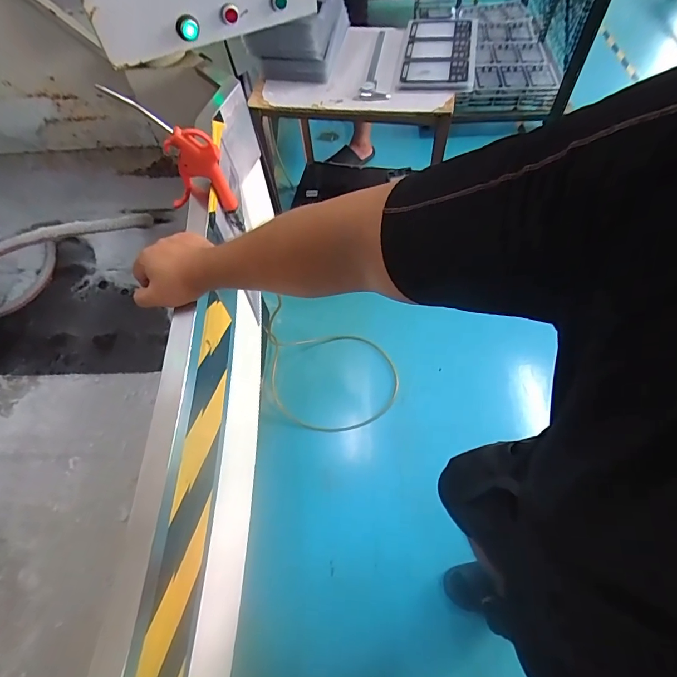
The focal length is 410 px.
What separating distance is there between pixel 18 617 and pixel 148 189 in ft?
3.198

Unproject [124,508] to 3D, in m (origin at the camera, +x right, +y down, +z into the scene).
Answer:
(-0.296, 0.234, 0.568)

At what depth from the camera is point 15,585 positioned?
0.535 m

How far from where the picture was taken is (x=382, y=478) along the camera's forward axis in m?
1.262

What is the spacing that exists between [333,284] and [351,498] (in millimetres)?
1023

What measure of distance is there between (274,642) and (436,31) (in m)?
1.752

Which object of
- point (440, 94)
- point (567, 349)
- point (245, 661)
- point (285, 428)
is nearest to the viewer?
point (567, 349)

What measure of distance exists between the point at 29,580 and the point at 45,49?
0.972 meters

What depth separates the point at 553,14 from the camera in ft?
6.200

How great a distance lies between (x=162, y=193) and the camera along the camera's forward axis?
1136mm

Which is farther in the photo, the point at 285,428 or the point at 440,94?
the point at 285,428

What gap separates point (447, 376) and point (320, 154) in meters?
1.583

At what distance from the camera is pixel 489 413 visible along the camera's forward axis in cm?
118.1

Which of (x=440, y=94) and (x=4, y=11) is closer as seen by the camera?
(x=4, y=11)

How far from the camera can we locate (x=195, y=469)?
1.488 feet

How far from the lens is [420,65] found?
118.1cm

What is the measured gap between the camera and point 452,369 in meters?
1.149

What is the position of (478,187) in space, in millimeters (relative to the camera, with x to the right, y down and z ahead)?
(86, -92, 252)

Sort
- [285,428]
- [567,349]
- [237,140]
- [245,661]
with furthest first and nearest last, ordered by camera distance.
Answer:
[285,428], [245,661], [237,140], [567,349]

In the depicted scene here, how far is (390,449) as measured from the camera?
4.134 ft

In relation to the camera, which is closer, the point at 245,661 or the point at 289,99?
the point at 245,661

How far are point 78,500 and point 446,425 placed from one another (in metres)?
0.934

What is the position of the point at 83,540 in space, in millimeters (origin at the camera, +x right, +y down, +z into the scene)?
(-342, 271, 553)
